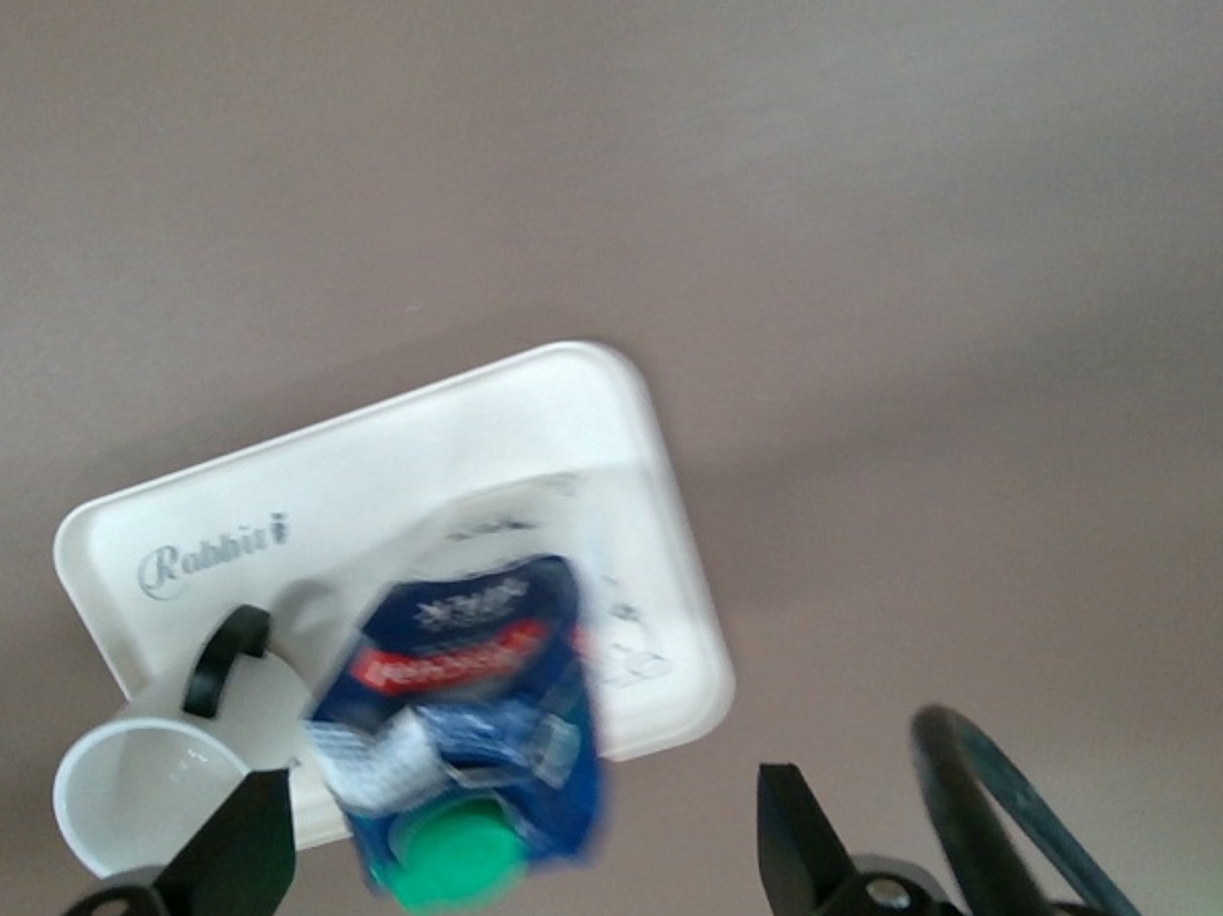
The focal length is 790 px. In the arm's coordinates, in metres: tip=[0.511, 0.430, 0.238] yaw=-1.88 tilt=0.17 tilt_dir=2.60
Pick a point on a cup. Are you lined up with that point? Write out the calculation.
Cup: at (133, 794)
Where the gripper would land: (567, 484)
Offset right in the image ~ -0.207 m
Offset up in the image ~ -0.138 m
Image right, in the arm's axes = (cos(yaw), sin(yaw)) = (cos(-1.88), sin(-1.88)) = (-0.304, -0.953)
Image up, in the arm's axes = (-sin(yaw), cos(yaw)) = (0.953, -0.304)
Move = offset right * image right + offset up * image up = -0.207 * (-0.304, -0.953) + (-0.138) * (0.953, -0.304) = (-0.069, 0.239) m
New position = tip + move = (0.511, 0.430) + (-0.069, 0.239) = (0.442, 0.669) m
Distance to move = sqrt((-0.069)**2 + 0.239**2) = 0.249 m
Lined up (within 0.02 m)? 0.249 >= 0.02, so no
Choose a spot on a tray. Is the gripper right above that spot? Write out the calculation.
Tray: at (534, 456)
Where the gripper would land: (567, 484)
Offset right in the image ~ -0.016 m
Offset up in the image ~ 0.014 m
Image right, in the arm's axes = (cos(yaw), sin(yaw)) = (cos(-1.88), sin(-1.88)) = (-0.304, -0.953)
Image up, in the arm's axes = (-sin(yaw), cos(yaw)) = (0.953, -0.304)
Move = offset right * image right + offset up * image up = -0.016 * (-0.304, -0.953) + 0.014 * (0.953, -0.304) = (0.018, 0.011) m
New position = tip + move = (0.511, 0.430) + (0.018, 0.011) = (0.529, 0.441) m
Distance to move = sqrt(0.018**2 + 0.011**2) = 0.021 m
Lined up (within 0.02 m)? 0.021 >= 0.02, so no
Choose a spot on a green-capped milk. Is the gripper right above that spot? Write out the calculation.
Green-capped milk: at (462, 713)
Where the gripper would land: (567, 484)
Offset right in the image ~ -0.022 m
Offset up in the image ~ -0.014 m
Image right, in the arm's axes = (cos(yaw), sin(yaw)) = (cos(-1.88), sin(-1.88)) = (-0.304, -0.953)
Image up, in the arm's axes = (-sin(yaw), cos(yaw)) = (0.953, -0.304)
Move = offset right * image right + offset up * image up = -0.022 * (-0.304, -0.953) + (-0.014) * (0.953, -0.304) = (-0.007, 0.025) m
New position = tip + move = (0.511, 0.430) + (-0.007, 0.025) = (0.504, 0.455) m
Distance to move = sqrt((-0.007)**2 + 0.025**2) = 0.026 m
Lined up (within 0.02 m)? 0.026 >= 0.02, so no
